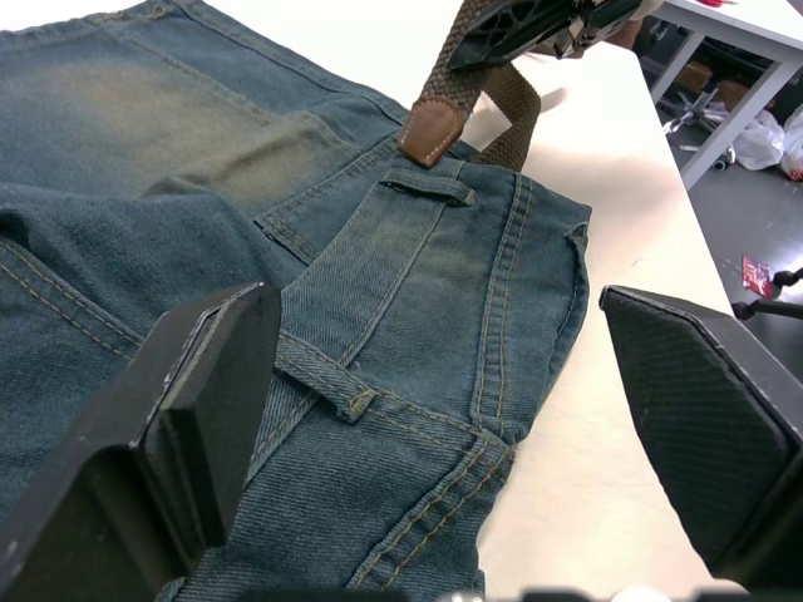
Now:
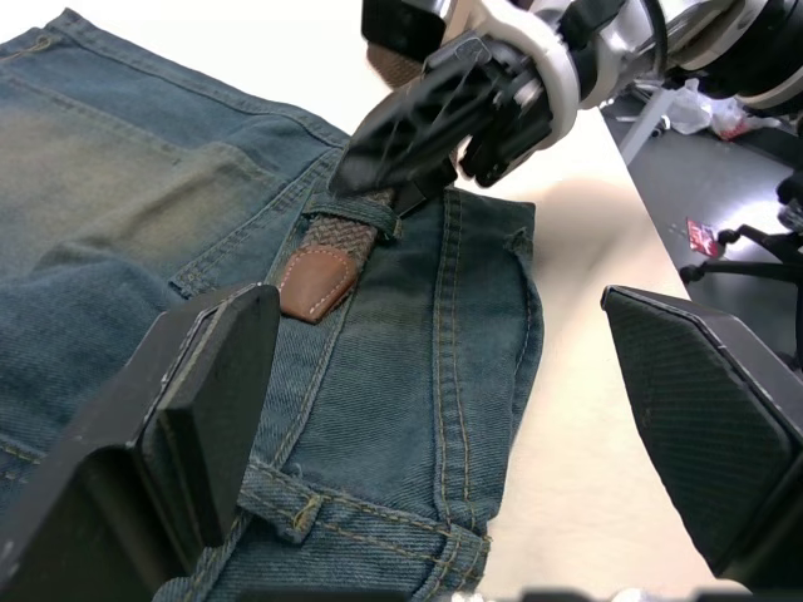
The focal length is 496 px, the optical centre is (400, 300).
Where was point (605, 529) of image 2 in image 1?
[619, 483]
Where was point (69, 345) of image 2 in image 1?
[169, 257]
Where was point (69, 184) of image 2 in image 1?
[173, 132]
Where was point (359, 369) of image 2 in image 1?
[412, 311]
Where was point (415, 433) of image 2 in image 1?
[457, 369]
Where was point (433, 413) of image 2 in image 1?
[477, 356]
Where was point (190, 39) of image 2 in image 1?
[282, 21]
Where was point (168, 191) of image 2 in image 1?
[257, 146]
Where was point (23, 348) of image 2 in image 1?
[134, 252]
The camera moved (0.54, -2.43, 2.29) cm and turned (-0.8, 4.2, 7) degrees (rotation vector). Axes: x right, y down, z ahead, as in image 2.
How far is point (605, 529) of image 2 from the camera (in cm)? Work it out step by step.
Match in image 1: (619, 483)
Lens distortion: small
With the camera's turn undone = (619, 483) rotated by (0.8, -4.2, -7) degrees = (595, 445)
Shift in y = 445 − 529 = -84 px
Pixels from centre = 445 − 300 = 145 px
Depth = (focal length × move down − pixels from centre × move ahead) / shift = (496 × (-2.43) − 145 × 2.29) / (-84) = (-1205.28 − 332.05) / (-84) = -1537.33 / (-84) = 18.3 cm
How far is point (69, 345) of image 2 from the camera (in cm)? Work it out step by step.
Match in image 1: (169, 257)
Lens distortion: small
With the camera's turn undone = (169, 257) rotated by (0.8, -4.2, -7) degrees = (119, 280)
Shift in y = 280 − 345 = -65 px
Pixels from centre = 280 − 300 = -20 px
Depth = (focal length × move down − pixels from centre × move ahead) / shift = (496 × (-2.43) − (-20) × 2.29) / (-65) = (-1205.28 − (-45.8)) / (-65) = -1159.48 / (-65) = 17.8 cm
